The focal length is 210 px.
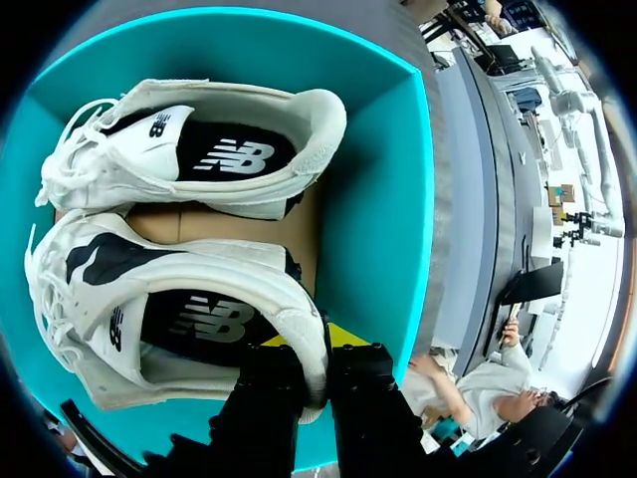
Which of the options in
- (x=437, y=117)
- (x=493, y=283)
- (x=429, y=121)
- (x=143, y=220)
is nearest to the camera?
(x=429, y=121)

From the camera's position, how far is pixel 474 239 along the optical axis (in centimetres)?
52.6

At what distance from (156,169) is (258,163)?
0.077 m

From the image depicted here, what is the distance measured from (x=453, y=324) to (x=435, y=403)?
0.388 meters

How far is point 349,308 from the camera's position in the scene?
16.0 centimetres

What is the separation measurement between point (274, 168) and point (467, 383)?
117.7cm

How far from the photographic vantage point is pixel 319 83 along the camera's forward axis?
12.7cm

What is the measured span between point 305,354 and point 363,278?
0.271 ft

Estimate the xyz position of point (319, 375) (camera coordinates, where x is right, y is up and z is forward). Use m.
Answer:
(0.001, -0.056, 0.077)

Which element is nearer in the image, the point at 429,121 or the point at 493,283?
the point at 429,121

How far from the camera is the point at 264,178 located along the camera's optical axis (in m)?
0.112

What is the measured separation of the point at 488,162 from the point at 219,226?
2.384 ft

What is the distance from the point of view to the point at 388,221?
0.416 ft

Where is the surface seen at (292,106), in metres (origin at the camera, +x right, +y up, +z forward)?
(-0.016, 0.088, 0.113)

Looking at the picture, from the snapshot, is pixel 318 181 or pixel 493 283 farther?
pixel 493 283

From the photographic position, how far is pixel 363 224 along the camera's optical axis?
15.1 centimetres

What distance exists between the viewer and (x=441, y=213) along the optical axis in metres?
0.311

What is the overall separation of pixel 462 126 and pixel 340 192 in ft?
2.299

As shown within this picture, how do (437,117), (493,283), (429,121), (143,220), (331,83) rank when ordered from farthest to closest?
1. (493,283)
2. (437,117)
3. (143,220)
4. (331,83)
5. (429,121)

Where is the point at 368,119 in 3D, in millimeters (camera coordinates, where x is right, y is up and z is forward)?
(42, 102, 147)

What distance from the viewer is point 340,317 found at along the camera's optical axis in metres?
0.171

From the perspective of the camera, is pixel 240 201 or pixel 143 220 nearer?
pixel 240 201

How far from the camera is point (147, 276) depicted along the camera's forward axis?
0.068 m
